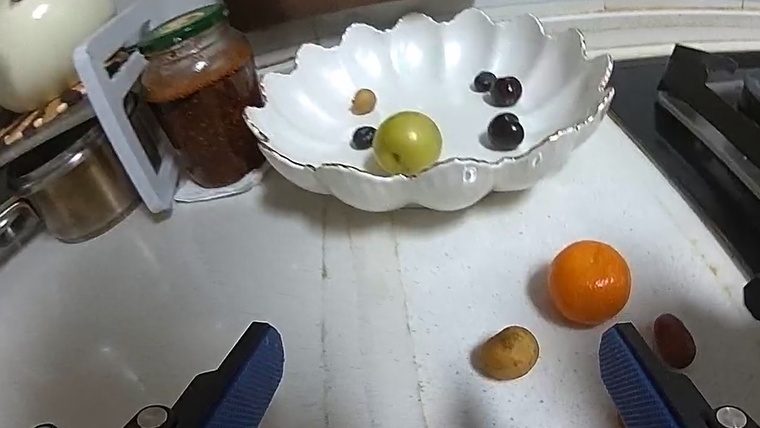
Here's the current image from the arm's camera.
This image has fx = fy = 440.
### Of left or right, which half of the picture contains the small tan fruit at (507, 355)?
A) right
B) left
A

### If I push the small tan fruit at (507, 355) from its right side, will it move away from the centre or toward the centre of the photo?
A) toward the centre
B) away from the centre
A

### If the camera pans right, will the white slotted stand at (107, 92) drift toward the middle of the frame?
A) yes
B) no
B

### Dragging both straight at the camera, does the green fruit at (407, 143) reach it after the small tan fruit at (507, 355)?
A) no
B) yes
B

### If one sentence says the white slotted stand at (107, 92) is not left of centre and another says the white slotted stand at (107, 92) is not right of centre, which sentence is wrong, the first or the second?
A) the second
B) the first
B

